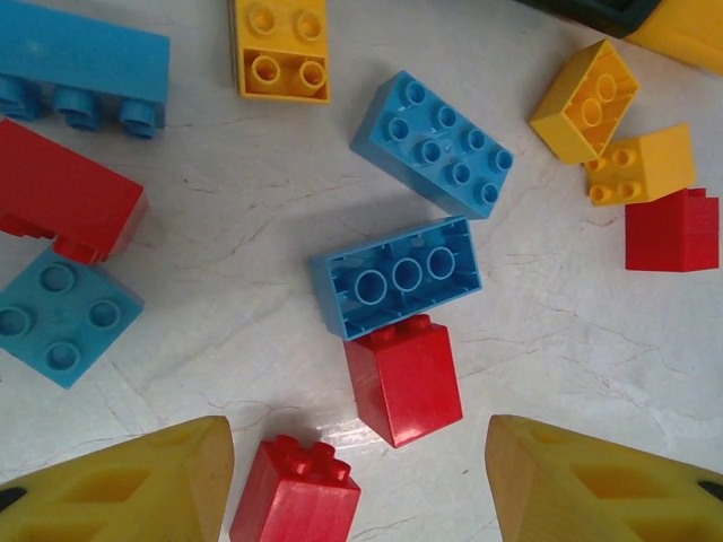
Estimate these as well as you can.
- If paint floods the photo upward from the bottom, does the blue lego at x=412, y=136 stay clear of it longer than the blue brick at x=377, y=282?
- yes
- In standard pixel coordinates, does the red block at x=59, y=194 have a smaller x-coordinate than the blue lego at x=412, y=136?
- yes
- Would the red block at x=59, y=194 have a bigger row number than the blue brick at x=377, y=282 in an image array where row 0 is the top?
- no
- Which way could the blue brick at x=377, y=282 slide in the image and risk hitting the red block at x=59, y=194, left or right?
- left
- Someone ordered these by distance from the lens, farthest first: the blue lego at x=412, y=136, then the red block at x=59, y=194. Is that wrong or correct?
- correct
